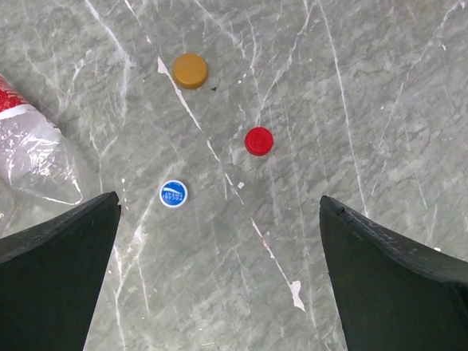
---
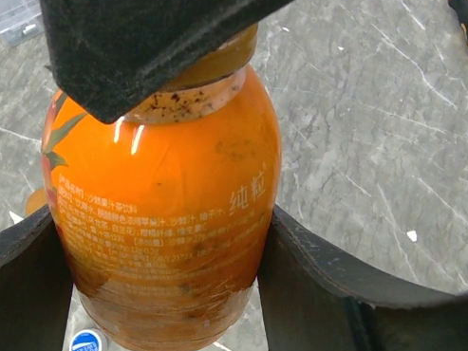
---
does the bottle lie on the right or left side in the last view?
left
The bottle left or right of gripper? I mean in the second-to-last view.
left
